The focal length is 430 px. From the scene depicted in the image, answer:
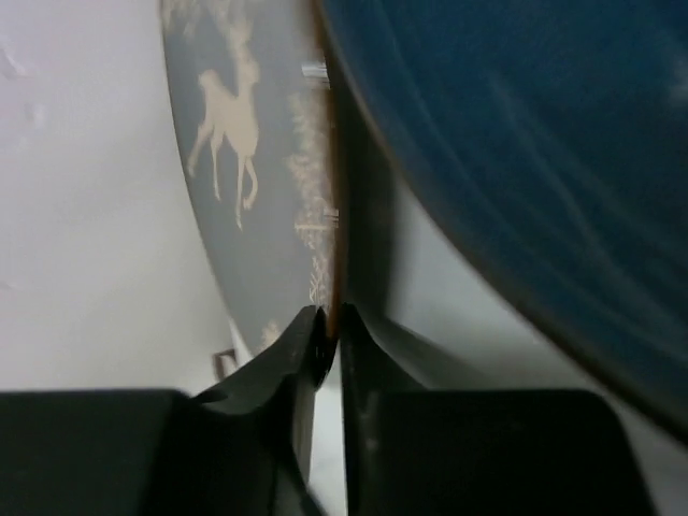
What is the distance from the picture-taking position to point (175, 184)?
39.3 cm

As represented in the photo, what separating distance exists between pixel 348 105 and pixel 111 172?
31.9 cm

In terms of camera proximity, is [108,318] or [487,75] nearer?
[487,75]

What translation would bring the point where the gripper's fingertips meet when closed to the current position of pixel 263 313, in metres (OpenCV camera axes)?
(-0.032, 0.005, 0.045)

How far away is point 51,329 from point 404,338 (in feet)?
1.22

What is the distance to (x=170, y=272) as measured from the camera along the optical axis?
407mm

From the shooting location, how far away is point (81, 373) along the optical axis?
0.39m

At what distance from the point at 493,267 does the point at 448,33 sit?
48 millimetres

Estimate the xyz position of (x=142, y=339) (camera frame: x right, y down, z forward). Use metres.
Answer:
(-0.197, 0.075, 0.408)

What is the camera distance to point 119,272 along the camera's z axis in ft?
1.27

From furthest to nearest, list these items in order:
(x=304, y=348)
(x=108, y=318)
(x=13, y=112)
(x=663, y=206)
(x=108, y=318), (x=13, y=112), (x=304, y=348), (x=663, y=206)

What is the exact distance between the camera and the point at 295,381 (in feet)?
0.28

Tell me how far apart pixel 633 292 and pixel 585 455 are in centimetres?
4.8

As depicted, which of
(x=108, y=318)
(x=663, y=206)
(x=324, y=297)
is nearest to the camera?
(x=663, y=206)

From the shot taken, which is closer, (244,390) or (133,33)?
(244,390)

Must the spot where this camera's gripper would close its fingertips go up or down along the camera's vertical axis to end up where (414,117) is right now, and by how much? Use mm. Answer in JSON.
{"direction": "up", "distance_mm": 52}

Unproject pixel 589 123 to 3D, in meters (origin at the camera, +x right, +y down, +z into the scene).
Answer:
(0.040, -0.022, 0.068)

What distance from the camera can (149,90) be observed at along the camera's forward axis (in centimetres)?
36.7

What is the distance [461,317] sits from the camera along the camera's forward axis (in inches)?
4.10

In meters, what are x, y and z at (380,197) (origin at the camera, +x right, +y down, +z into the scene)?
(0.010, -0.019, 0.124)

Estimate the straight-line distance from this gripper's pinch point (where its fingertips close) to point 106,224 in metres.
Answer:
0.31

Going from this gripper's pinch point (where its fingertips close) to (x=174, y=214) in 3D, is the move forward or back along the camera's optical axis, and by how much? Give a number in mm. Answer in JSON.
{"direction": "forward", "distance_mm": 249}

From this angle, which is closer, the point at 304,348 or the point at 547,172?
the point at 547,172

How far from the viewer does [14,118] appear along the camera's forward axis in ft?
1.08

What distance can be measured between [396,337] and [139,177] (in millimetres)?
332

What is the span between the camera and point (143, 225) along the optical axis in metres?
0.39

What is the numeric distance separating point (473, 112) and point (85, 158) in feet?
1.22
